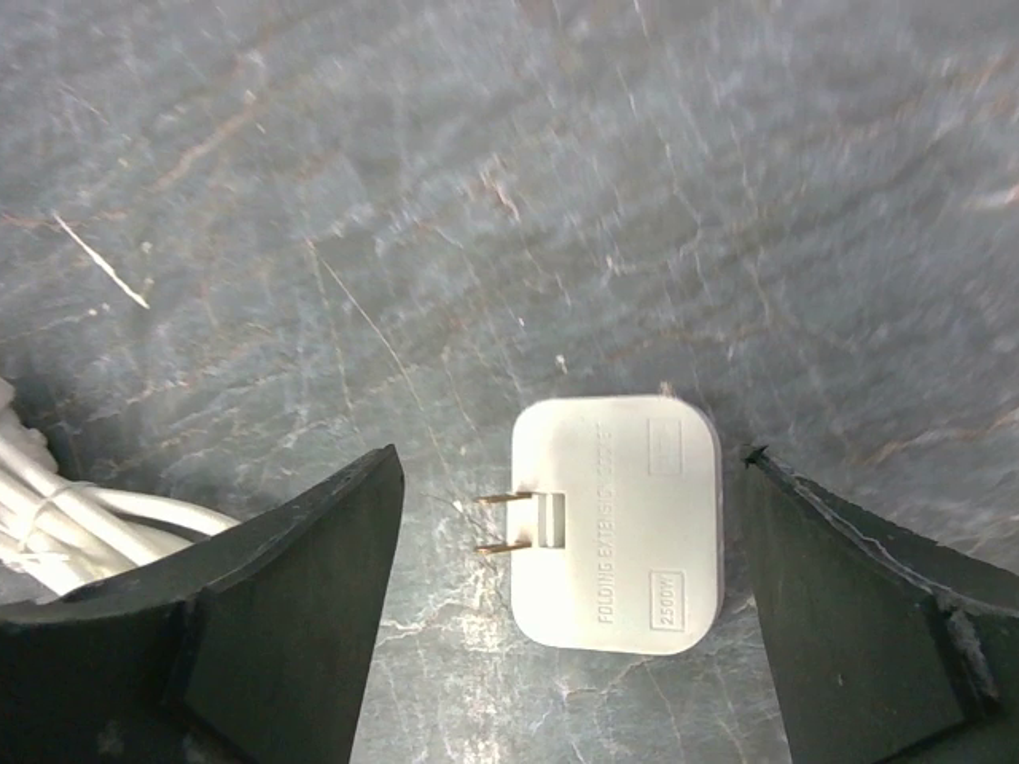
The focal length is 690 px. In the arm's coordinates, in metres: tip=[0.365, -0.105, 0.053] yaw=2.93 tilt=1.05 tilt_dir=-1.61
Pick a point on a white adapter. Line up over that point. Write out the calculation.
White adapter: pixel (613, 545)
Going straight down, the gripper lands at: (601, 464)
Gap right in the image ≈ 0.003 m
Gap up in the image ≈ -0.021 m
Image right, in the arm's axes = (cos(yaw), sin(yaw)) = (cos(2.93), sin(2.93)) = (-0.978, 0.210)
Image up, in the arm's axes = (-sin(yaw), cos(yaw)) = (-0.210, -0.978)
Move = gap right × image right + gap up × image up = 0.003 × (-0.978, 0.210) + (-0.021) × (-0.210, -0.978) = (0.001, 0.021) m
New position = tip + move = (0.365, -0.105) + (0.001, 0.021) = (0.366, -0.084) m
Length of the move = √(0.001² + 0.021²) = 0.021 m
Already lined up (within 0.02 m)? 0.021 ≥ 0.02, so no
